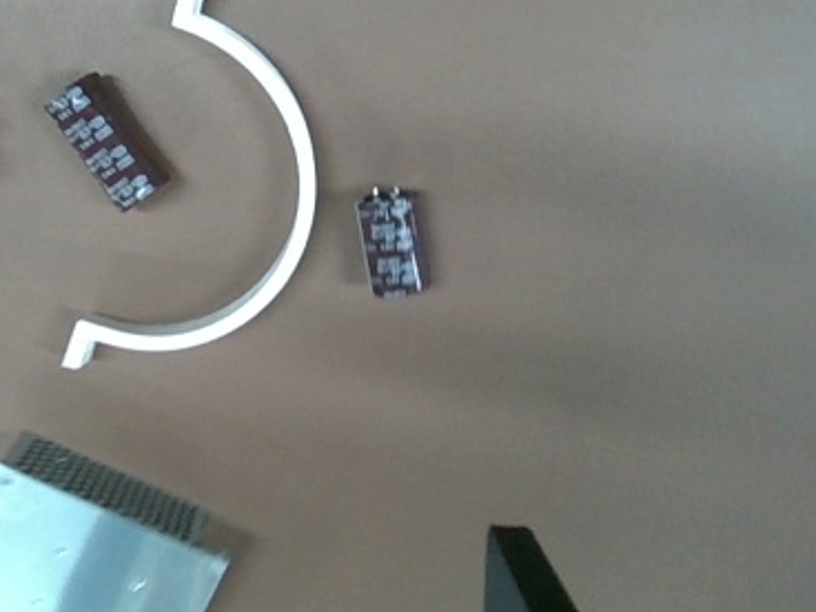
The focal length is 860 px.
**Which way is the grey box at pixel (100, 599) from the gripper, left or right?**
Left

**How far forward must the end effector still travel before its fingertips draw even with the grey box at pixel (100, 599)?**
0.26 m

